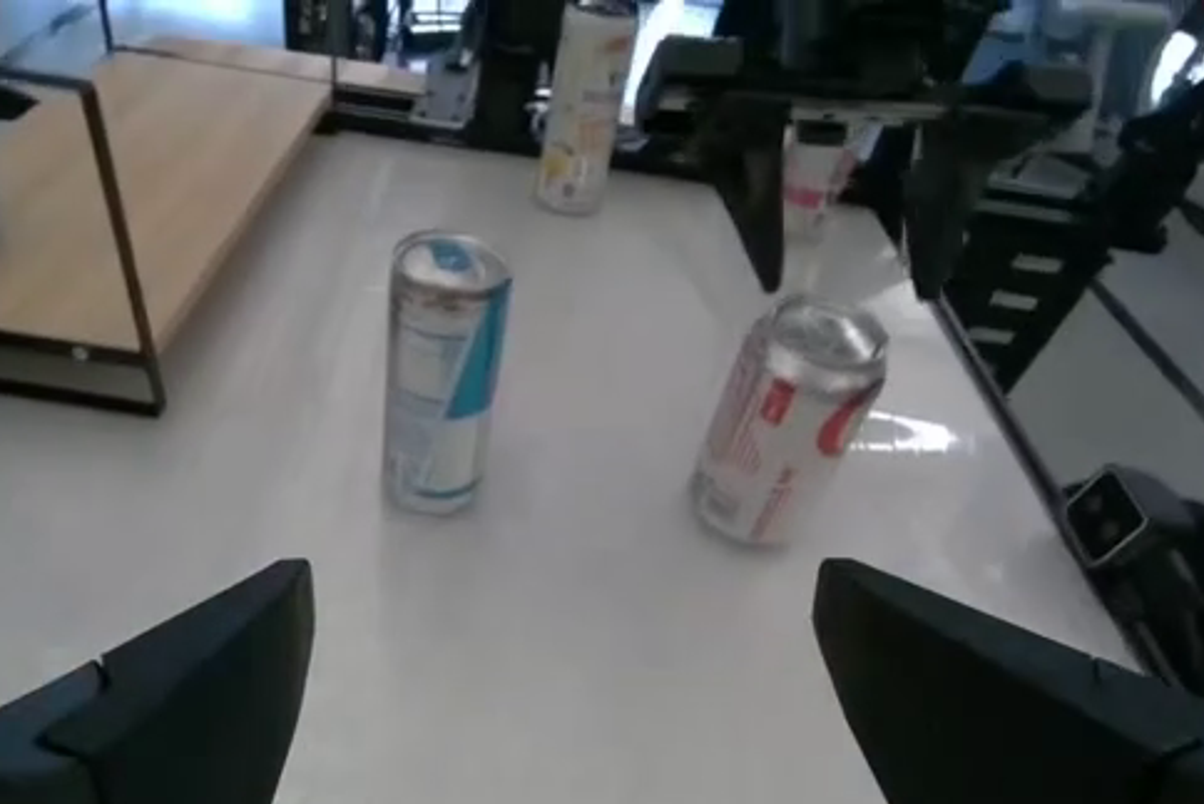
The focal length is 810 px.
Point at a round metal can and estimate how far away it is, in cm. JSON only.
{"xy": [802, 387], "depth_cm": 37.2}
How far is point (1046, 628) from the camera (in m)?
0.435
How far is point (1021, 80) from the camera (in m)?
0.336
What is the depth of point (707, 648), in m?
0.395
